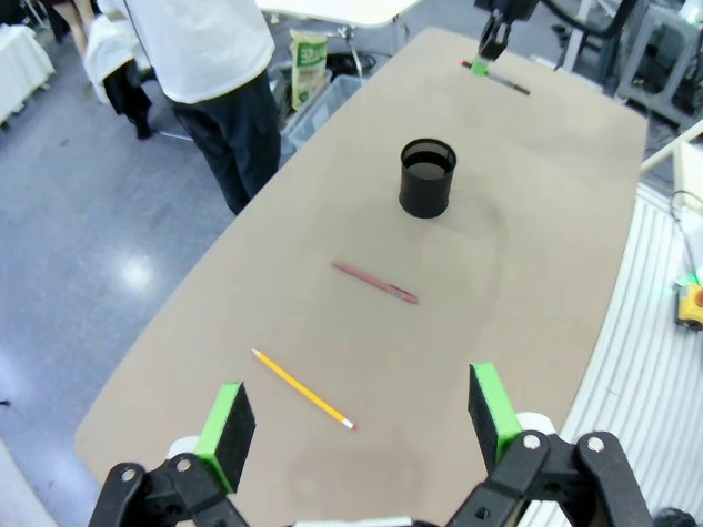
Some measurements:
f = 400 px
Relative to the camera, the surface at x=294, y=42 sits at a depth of 176.0 cm.
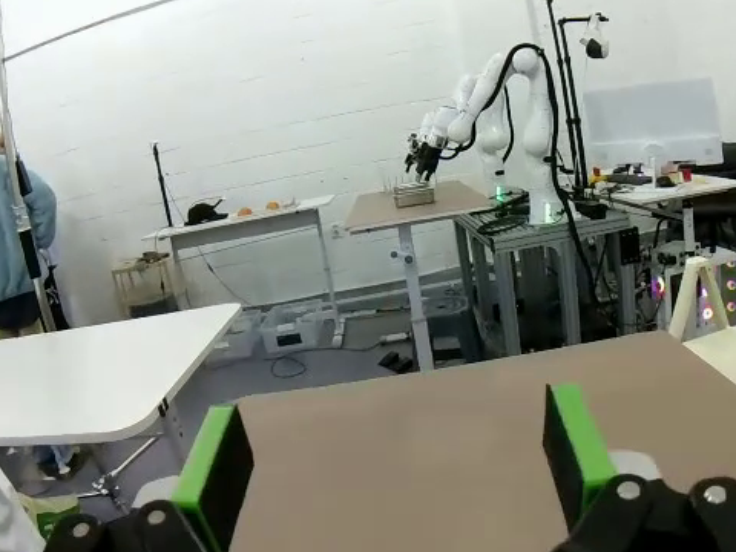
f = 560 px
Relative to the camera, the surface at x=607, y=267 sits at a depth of 248.5 cm.
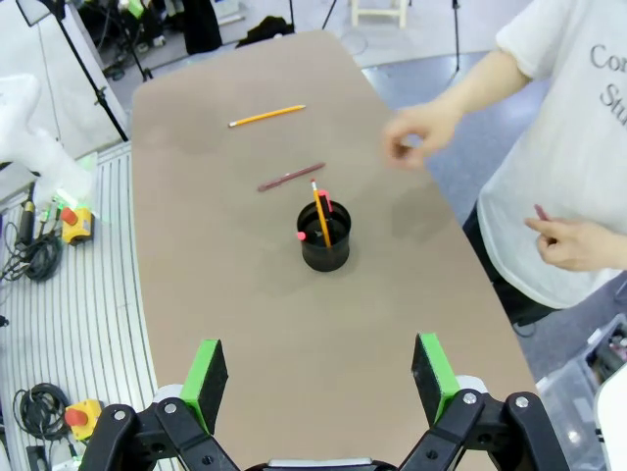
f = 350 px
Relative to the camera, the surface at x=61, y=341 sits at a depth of 71.1 cm.
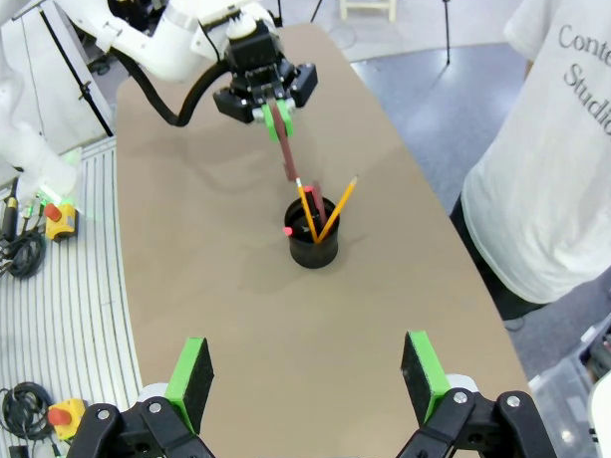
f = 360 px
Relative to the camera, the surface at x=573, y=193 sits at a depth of 43.4 cm.
